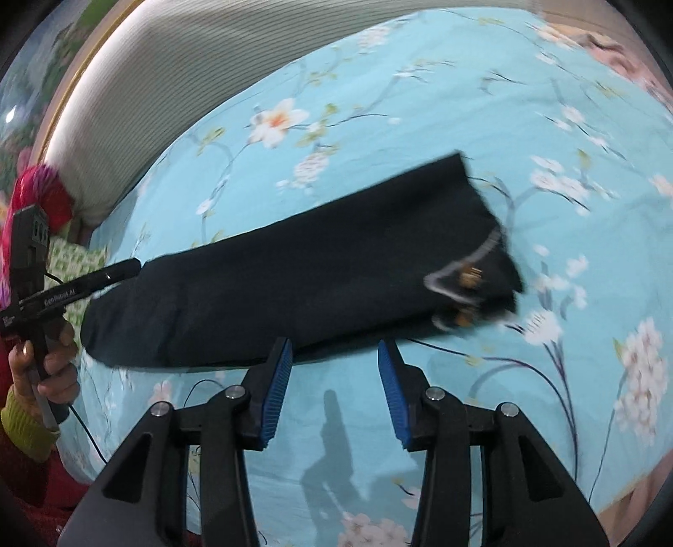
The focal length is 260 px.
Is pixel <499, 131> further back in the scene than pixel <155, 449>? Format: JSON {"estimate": true}
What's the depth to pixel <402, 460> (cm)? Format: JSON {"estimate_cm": 13.7}
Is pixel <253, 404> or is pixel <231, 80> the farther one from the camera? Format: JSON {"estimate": "pixel <231, 80>"}
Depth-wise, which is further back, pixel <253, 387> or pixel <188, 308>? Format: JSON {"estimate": "pixel <188, 308>"}
